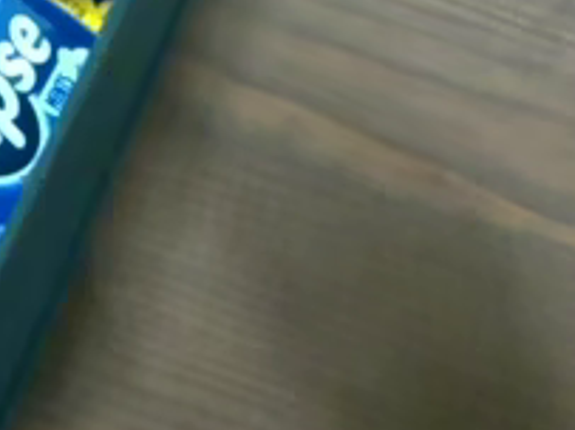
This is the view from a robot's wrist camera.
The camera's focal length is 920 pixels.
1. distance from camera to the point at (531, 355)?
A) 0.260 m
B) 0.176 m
A)
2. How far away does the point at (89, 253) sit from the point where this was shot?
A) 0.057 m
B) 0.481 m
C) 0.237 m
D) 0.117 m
C)
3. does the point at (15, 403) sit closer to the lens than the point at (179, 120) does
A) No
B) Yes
B)
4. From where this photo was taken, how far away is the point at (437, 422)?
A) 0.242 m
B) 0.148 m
A)
